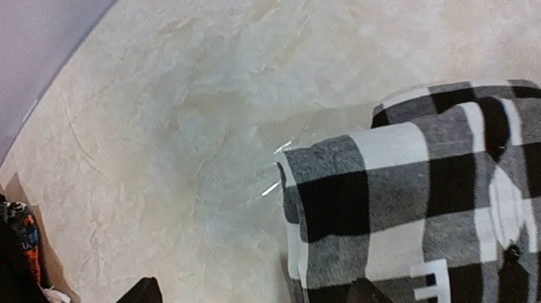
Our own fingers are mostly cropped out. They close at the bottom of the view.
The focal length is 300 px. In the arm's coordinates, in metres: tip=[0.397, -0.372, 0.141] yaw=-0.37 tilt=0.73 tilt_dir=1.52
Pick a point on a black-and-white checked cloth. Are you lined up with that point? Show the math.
Black-and-white checked cloth: at (420, 204)
Spot straight below the gripper: (301, 251)
Gap right in the picture: about 0.078 m
Gap up in the picture: about 0.030 m
Picture right, in the arm's axes = (cos(yaw), sin(yaw)) = (cos(-0.37), sin(-0.37)) = (0.932, -0.362)
Picture up, in the arm's axes = (-sin(yaw), cos(yaw)) = (0.362, 0.932)
Move = gap right * picture right + gap up * picture up = 0.078 * (0.932, -0.362) + 0.030 * (0.362, 0.932) = (0.084, 0.000) m
New position = tip + move = (0.397, -0.372) + (0.084, 0.000) = (0.481, -0.372) m
Distance to move = sqrt(0.084^2 + 0.000^2) = 0.084 m
Lined up (within 0.02 m)? 0.084 >= 0.02, so no
